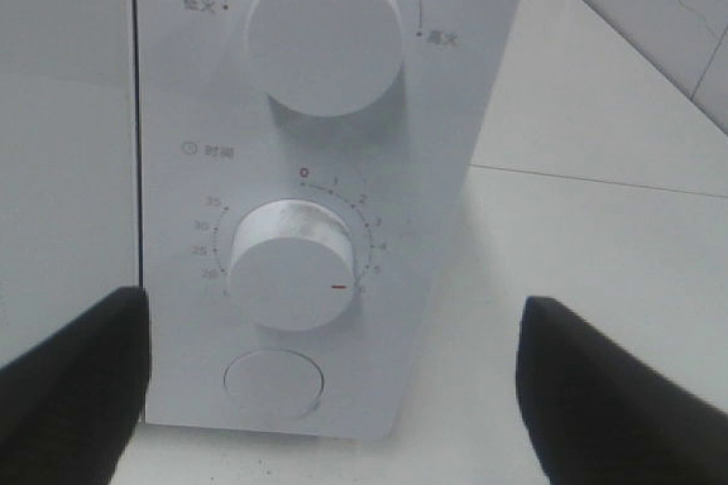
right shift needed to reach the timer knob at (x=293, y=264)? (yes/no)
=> no
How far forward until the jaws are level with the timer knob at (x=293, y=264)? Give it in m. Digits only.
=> 0.053
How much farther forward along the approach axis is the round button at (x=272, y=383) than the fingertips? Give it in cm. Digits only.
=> 7.9
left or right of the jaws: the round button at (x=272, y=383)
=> left
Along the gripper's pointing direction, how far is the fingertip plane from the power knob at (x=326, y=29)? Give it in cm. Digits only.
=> 4.2
